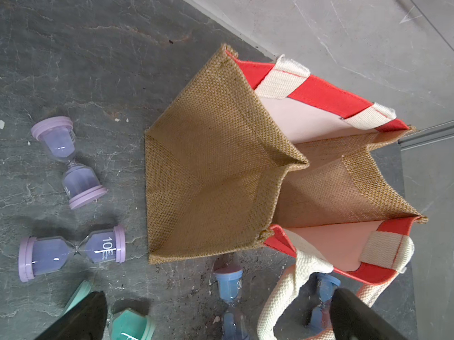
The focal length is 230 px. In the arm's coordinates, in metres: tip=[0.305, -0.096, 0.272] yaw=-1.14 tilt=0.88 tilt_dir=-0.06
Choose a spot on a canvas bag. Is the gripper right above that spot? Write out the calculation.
Canvas bag: pixel (262, 170)
Where the gripper would land: (124, 265)
Offset right in the picture ≈ 0.066 m
Offset up in the picture ≈ 0.077 m
Picture right, in the arm's axes = (cos(yaw), sin(yaw)) = (cos(-1.14), sin(-1.14)) = (0.418, -0.909)
Picture up, in the arm's axes = (-sin(yaw), cos(yaw)) = (0.909, 0.418)
Move = offset right × picture right + offset up × picture up = 0.066 × (0.418, -0.909) + 0.077 × (0.909, 0.418) = (0.098, -0.028) m
New position = tip + move = (0.305, -0.096) + (0.098, -0.028) = (0.403, -0.124) m
Distance to move = √(0.098² + (-0.028)²) = 0.102 m
Lined up (within 0.02 m)? 0.102 ≥ 0.02, so no
